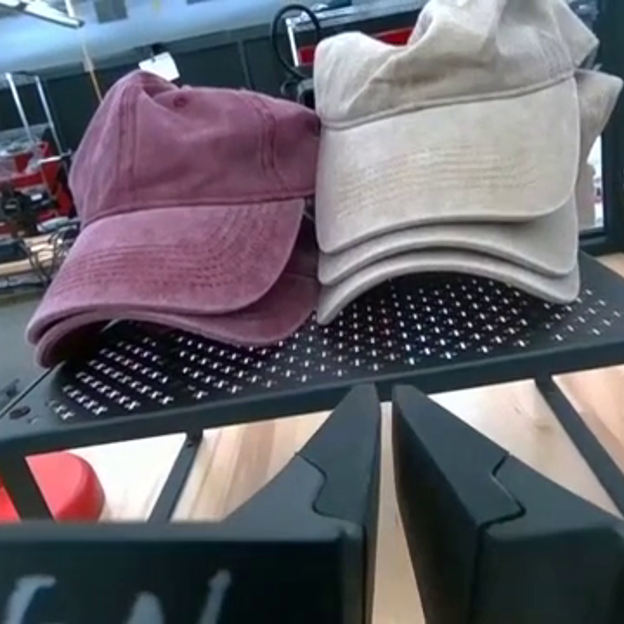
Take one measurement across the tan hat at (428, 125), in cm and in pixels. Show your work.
Real span ≈ 13.9 cm
Endpoints: (323, 127), (578, 124)
Span in the image = sqrt((578 - 323)^2 + (127 - 124)^2) = 255 px
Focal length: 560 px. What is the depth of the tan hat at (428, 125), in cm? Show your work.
Distance = focal length * real span / span in the image = 560 * 13.9 / 255 = 30.5 cm
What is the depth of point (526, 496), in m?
0.064
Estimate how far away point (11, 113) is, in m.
4.778
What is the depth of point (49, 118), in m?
4.853
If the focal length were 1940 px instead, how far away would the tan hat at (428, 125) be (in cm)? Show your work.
Distance = focal length * real span / span in the image = 1940 * 13.9 / 255 = 105.7 cm
